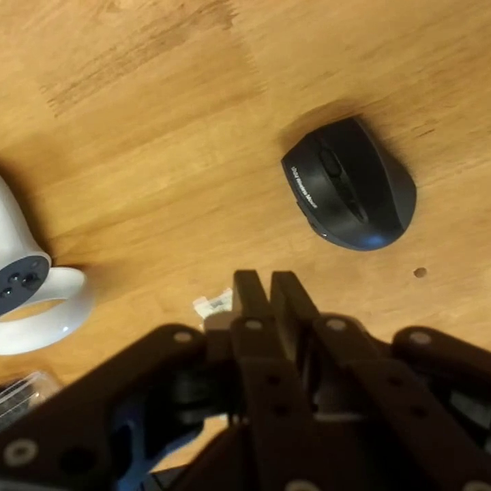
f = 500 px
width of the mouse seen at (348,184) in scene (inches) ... 2.6
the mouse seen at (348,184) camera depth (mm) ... 315
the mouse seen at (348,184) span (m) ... 0.094
